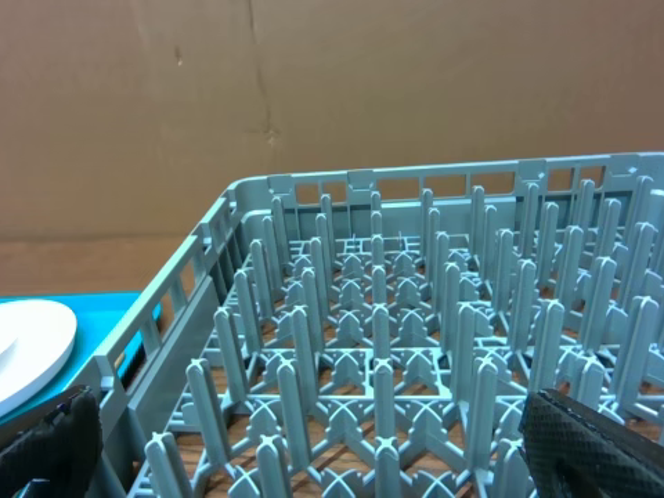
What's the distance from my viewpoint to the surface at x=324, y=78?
Roughly 0.541 m from the viewpoint.
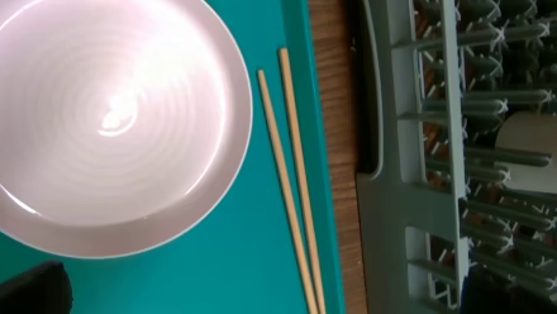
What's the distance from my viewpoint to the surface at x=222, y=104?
Roughly 0.290 m from the viewpoint.
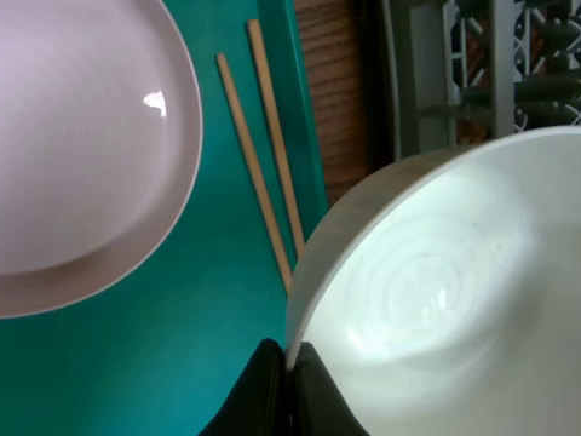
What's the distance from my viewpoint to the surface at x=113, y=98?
Roughly 0.193 m from the viewpoint.
